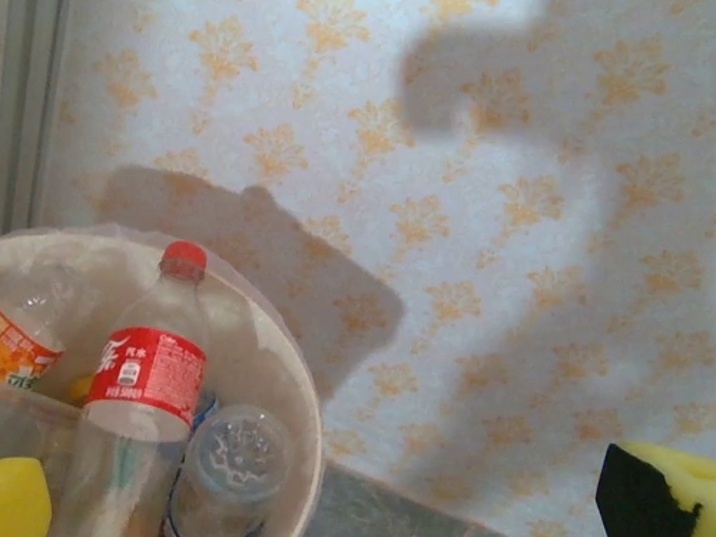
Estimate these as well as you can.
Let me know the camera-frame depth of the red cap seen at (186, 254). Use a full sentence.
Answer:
The red cap seen at (186, 254) appears at a camera distance of 37.7 cm.
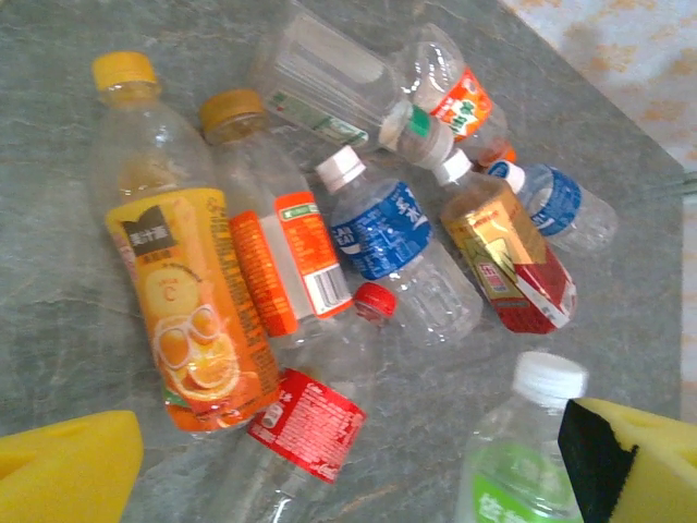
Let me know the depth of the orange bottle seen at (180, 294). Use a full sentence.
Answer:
The orange bottle seen at (180, 294) appears at a camera distance of 21.4 cm.
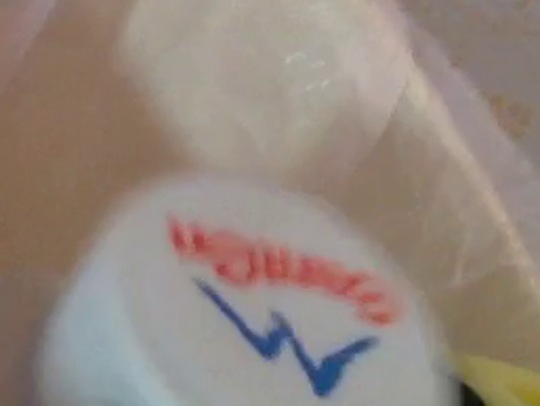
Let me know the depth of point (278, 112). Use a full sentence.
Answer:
Point (278, 112) appears at a camera distance of 12.0 cm.
